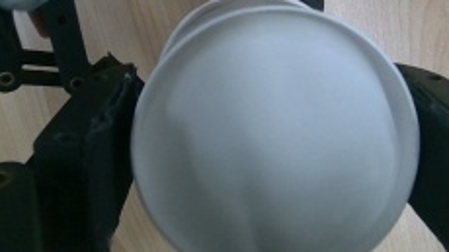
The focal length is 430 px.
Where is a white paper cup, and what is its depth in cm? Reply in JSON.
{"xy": [278, 131], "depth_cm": 7.8}
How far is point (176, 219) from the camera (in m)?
0.080
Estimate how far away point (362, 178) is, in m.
0.080
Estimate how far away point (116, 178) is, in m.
0.079
